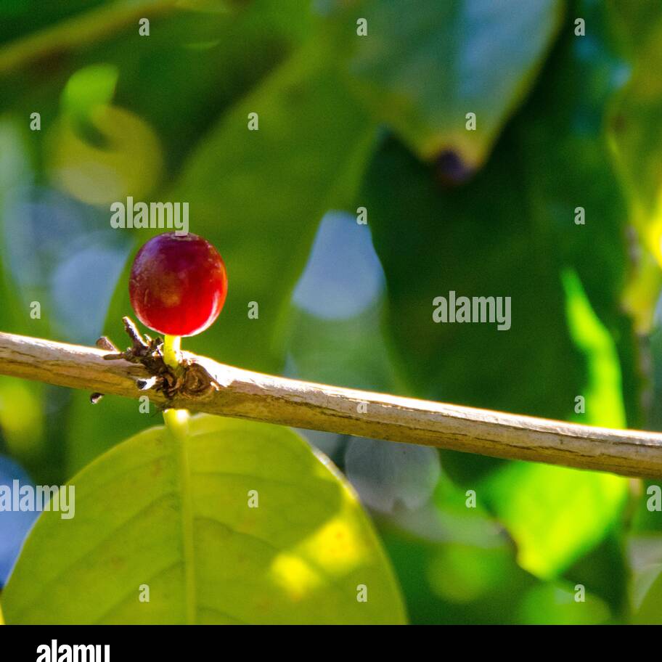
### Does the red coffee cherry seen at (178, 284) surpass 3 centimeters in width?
No.

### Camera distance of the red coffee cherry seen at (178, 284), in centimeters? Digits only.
19.0

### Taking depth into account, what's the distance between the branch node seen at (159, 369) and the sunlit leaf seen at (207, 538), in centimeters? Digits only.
5.7

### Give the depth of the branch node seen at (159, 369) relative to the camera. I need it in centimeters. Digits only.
18.3

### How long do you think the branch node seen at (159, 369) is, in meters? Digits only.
0.016

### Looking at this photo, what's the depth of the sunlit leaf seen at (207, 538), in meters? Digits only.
0.232

